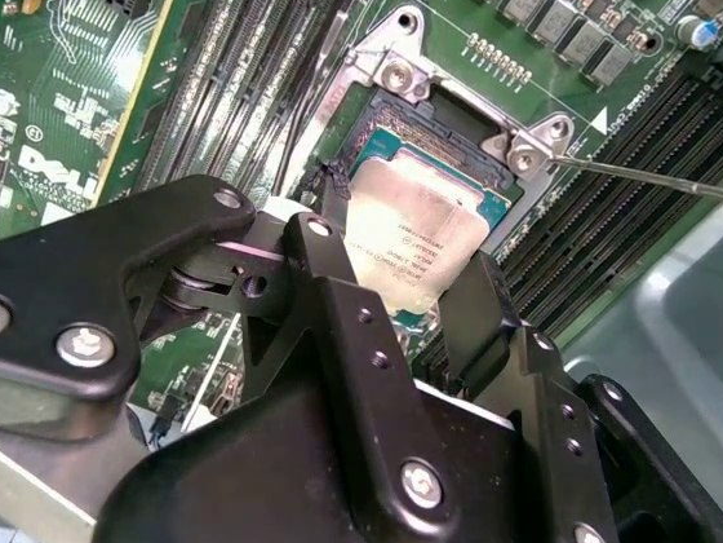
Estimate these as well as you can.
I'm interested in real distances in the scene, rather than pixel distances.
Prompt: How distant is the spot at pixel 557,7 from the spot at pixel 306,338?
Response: I'd say 110 mm.

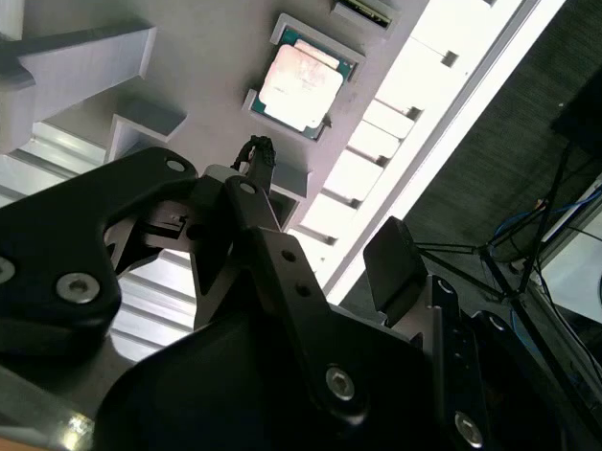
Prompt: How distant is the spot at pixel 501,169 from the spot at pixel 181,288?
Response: I'd say 1128 mm.

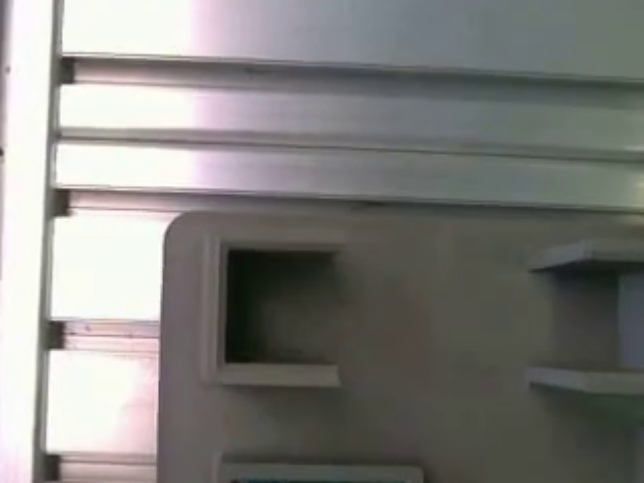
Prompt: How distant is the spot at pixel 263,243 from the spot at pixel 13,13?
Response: I'd say 114 mm.

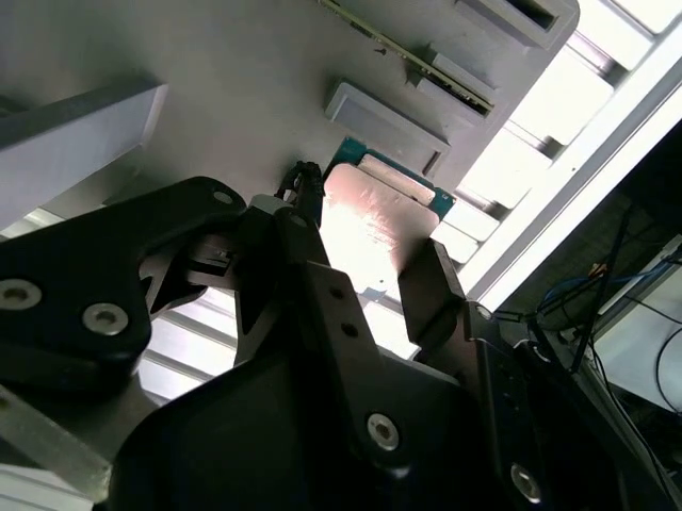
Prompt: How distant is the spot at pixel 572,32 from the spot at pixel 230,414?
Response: I'd say 195 mm.

